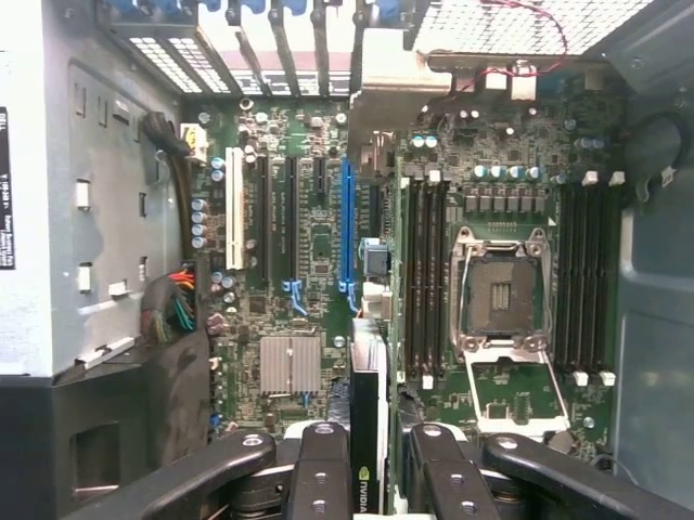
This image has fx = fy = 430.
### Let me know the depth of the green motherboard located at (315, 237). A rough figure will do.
It's about 12 in away.

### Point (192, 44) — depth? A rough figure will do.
The camera is 9 in from point (192, 44).

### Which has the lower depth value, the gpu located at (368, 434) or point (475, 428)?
Should be the gpu located at (368, 434).

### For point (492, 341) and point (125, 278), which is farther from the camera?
The more distant is point (492, 341).

